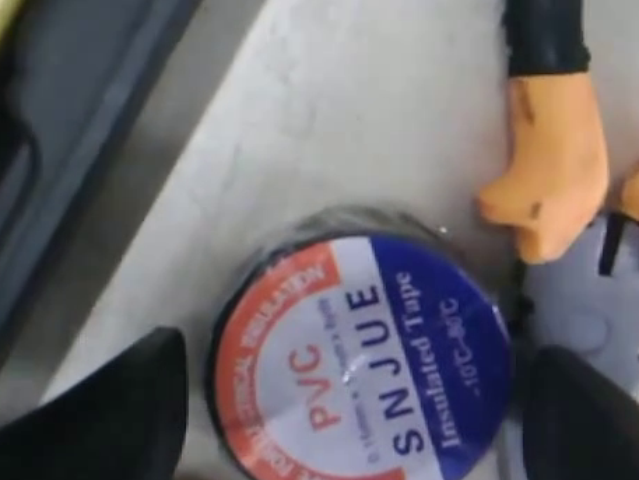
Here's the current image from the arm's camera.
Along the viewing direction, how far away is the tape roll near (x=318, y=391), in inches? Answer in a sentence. Seen from the camera, the tape roll near (x=318, y=391) lies at a depth of 4.7 inches.
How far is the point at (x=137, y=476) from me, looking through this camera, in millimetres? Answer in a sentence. From the viewpoint of this photo, the point at (x=137, y=476) is 99 millimetres away.
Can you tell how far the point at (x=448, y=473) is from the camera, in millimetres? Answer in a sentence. Seen from the camera, the point at (x=448, y=473) lies at a depth of 122 millimetres.
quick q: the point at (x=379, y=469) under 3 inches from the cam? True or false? False.
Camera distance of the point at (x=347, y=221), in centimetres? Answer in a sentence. The point at (x=347, y=221) appears at a camera distance of 11.9 centimetres.
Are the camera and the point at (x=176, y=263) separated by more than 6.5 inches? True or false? False.
